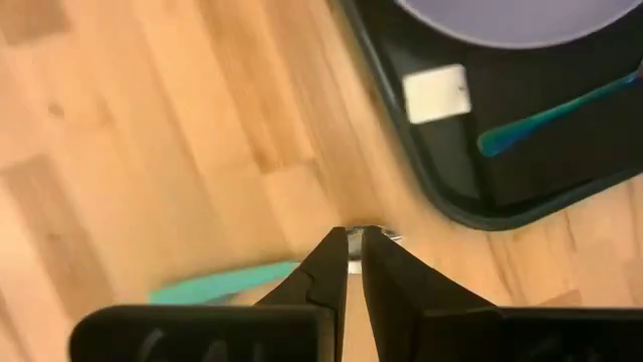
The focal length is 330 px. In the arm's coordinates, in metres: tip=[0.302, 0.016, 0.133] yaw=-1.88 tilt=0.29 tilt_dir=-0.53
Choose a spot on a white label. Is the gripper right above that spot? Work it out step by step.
White label: at (436, 93)
Going straight down, the gripper lands at: (324, 191)
Offset right in the image ≈ 0.080 m
Offset up in the image ≈ 0.074 m
Image right, in the arm's axes = (cos(yaw), sin(yaw)) = (cos(-1.88), sin(-1.88)) = (-0.304, -0.953)
Image up, in the arm's axes = (-sin(yaw), cos(yaw)) = (0.953, -0.304)
Move = offset right × image right + offset up × image up = 0.080 × (-0.304, -0.953) + 0.074 × (0.953, -0.304) = (0.046, -0.099) m
Target = tip + move = (0.302, 0.016) + (0.046, -0.099) = (0.348, -0.083) m
Length of the move = √(0.046² + (-0.099)²) = 0.109 m
Lined up (within 0.02 m)? 0.109 ≥ 0.02, so no
